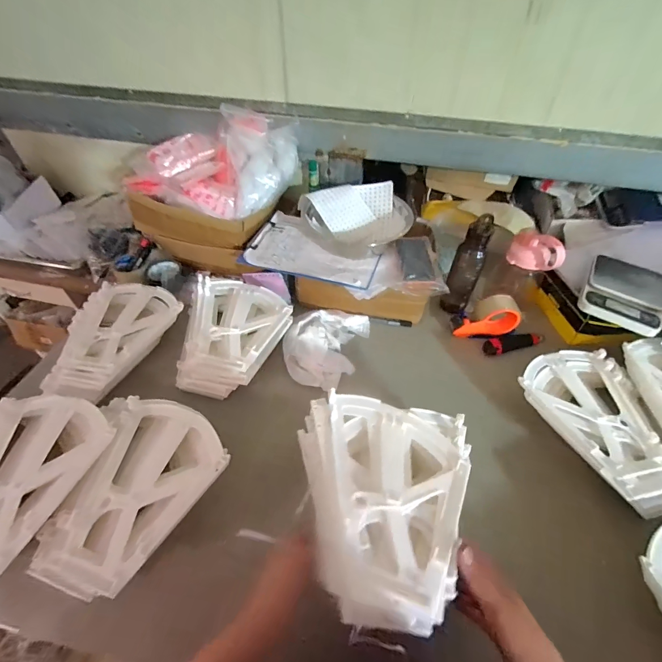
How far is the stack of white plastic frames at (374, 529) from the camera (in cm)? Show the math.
Endpoints: (371, 397), (371, 629)
True size: about 31.6 cm
Size in pixels = 629 - 397 = 232 px
Focal length: about 340 px
Distance from the camera = focal length * true size / size in pixels = 340 * 31.6 / 232 = 46.3 cm
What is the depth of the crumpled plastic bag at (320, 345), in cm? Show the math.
Endpoints: (283, 337), (368, 336)
True size: about 19.0 cm
Size in pixels = sqrt((368 - 283)^2 + (337 - 336)^2) = 85 px
Distance from the camera = focal length * true size / size in pixels = 340 * 19.0 / 85 = 76.0 cm
